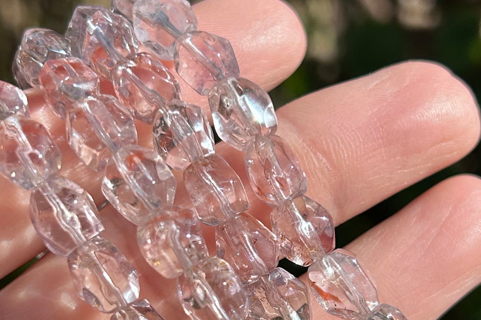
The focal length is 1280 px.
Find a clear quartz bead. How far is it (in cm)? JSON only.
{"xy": [138, 184], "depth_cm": 17.7}
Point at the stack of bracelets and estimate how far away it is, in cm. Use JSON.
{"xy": [230, 289], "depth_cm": 17.5}
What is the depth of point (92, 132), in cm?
17.9
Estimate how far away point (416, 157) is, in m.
0.20
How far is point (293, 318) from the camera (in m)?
0.18
